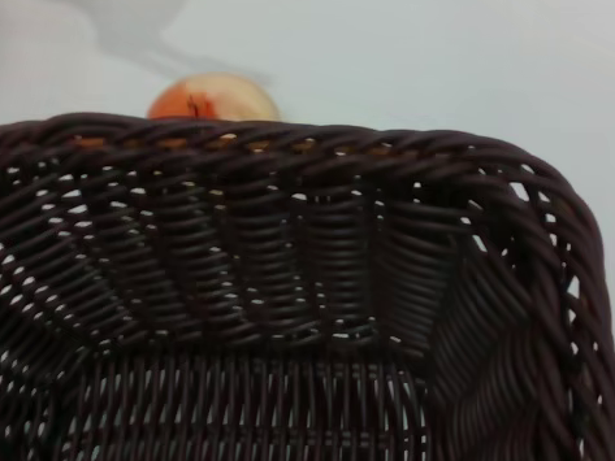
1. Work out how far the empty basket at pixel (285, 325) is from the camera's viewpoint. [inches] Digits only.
12.2
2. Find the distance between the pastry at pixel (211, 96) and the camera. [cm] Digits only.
32.8
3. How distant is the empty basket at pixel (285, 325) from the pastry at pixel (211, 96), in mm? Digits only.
100
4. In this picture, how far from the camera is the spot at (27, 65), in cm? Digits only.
37.9
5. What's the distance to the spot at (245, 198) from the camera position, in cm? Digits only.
24.7
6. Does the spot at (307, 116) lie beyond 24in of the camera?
no
